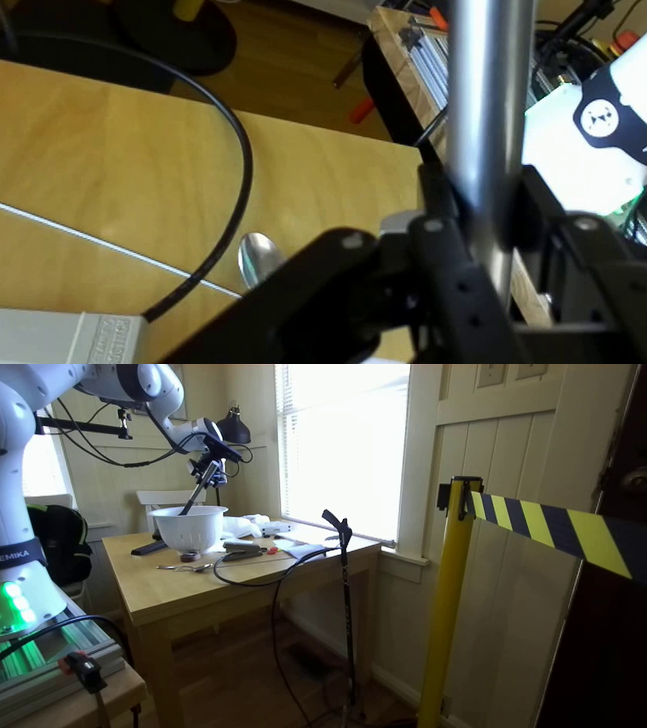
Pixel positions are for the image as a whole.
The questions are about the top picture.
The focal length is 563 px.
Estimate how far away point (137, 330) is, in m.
0.283
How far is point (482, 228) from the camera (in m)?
0.152
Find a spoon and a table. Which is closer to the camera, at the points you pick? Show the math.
Spoon: at (258, 259), depth ≈ 39.1 cm
Table: at (314, 167), depth ≈ 50.5 cm
Compare the depths: 39.1 < 50.5
Answer: spoon
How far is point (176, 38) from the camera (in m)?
1.493
